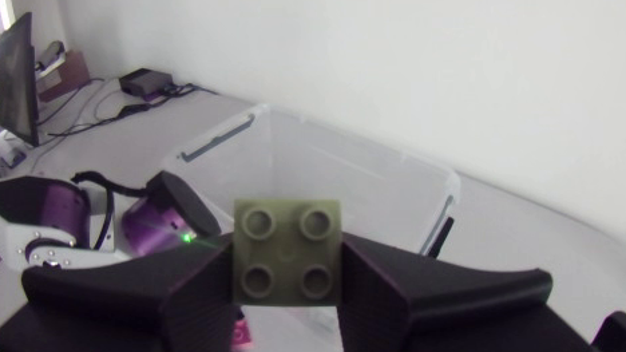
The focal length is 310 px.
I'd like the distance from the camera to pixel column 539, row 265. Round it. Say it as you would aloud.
fifteen inches
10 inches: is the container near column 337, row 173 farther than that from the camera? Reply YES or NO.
YES
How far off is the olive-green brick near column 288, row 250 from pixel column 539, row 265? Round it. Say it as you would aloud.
twenty inches
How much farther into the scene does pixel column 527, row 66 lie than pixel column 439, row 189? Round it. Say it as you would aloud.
three inches
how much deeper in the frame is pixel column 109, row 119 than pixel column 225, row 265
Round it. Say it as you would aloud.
twenty-seven inches
